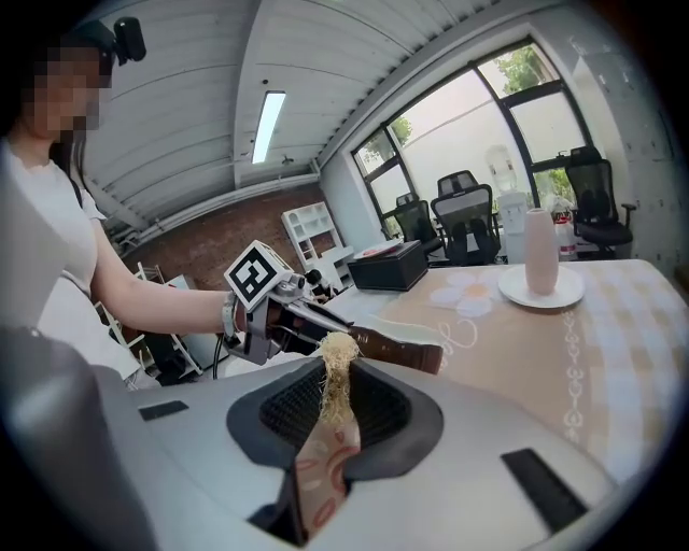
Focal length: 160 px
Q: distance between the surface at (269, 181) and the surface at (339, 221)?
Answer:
Somewhere around 173.8cm.
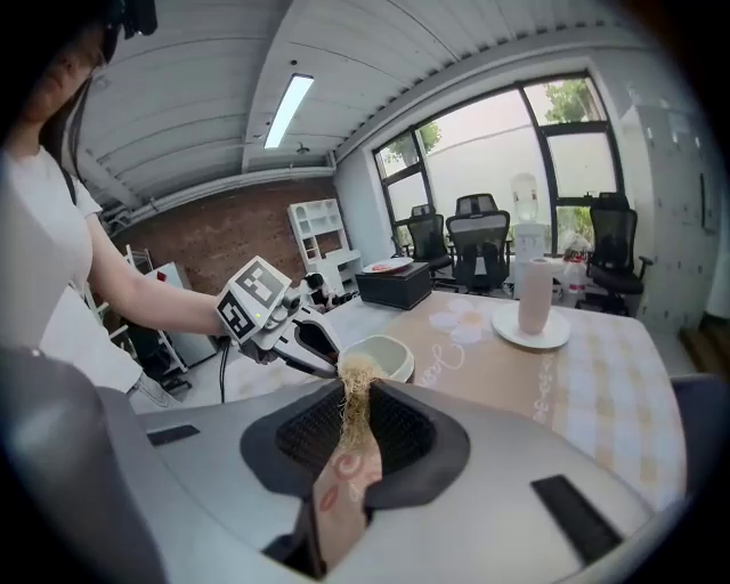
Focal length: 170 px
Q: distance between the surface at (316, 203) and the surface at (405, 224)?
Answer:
Somewhere around 177.9cm.
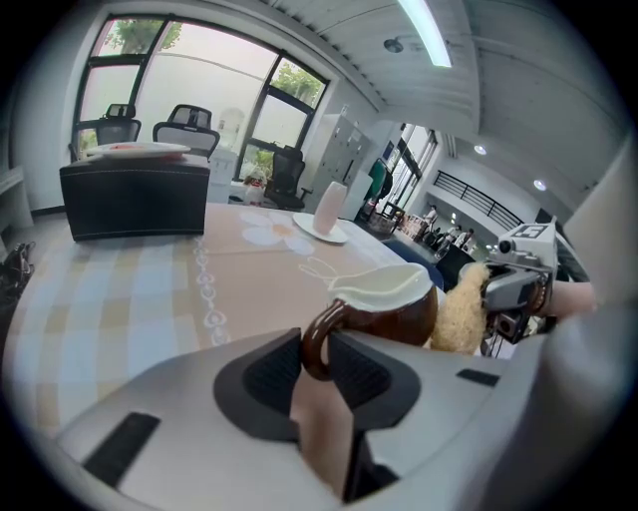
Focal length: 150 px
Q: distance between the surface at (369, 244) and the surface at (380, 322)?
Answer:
Somewhere around 39.9cm.
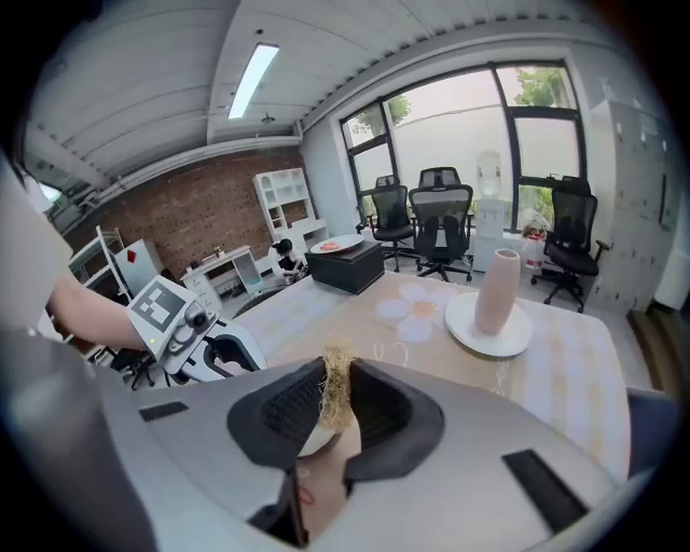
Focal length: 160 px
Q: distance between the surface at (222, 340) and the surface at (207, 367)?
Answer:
Somewhere around 4.3cm.
